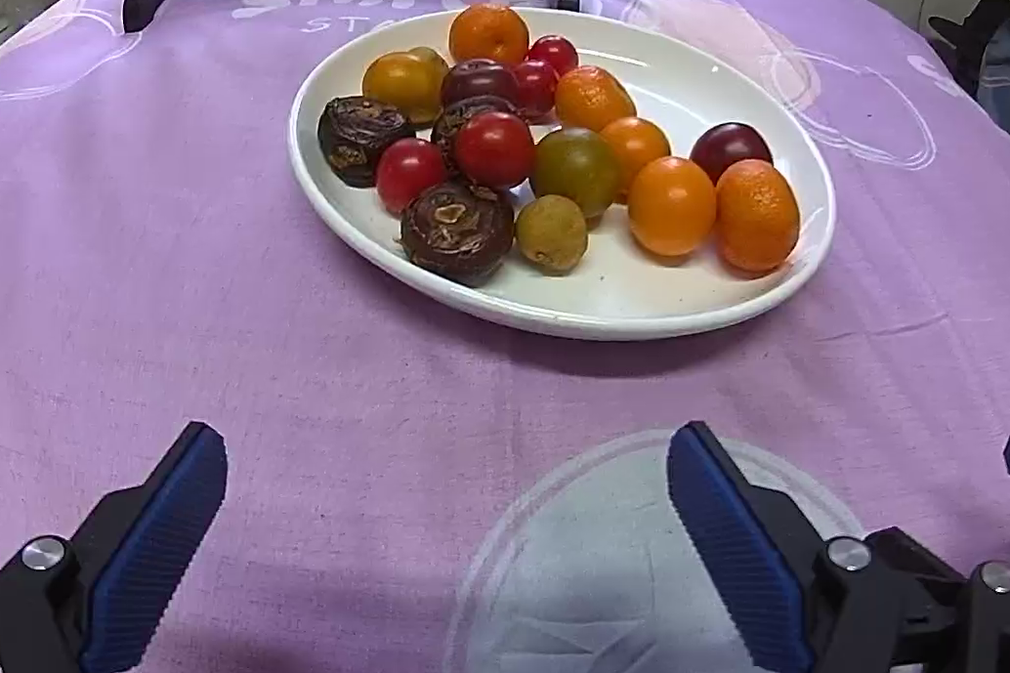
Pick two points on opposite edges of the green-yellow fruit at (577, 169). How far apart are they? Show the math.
Physical size ≈ 3.7 cm
Edge pixels: (536, 150), (619, 190)
Size in pixels = √((619 - 536)² + (190 - 150)²) = 92 px
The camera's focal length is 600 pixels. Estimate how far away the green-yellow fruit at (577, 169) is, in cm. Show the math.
Depth = focal length × physical size / size in pixels = 600 × 3.7 / 92 = 24.1 cm
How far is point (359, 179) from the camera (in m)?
0.252
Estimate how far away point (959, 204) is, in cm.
28.9
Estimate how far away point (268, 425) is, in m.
0.186
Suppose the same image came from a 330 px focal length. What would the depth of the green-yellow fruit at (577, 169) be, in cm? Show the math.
Depth = focal length × physical size / size in pixels = 330 × 3.7 / 92 = 13.3 cm
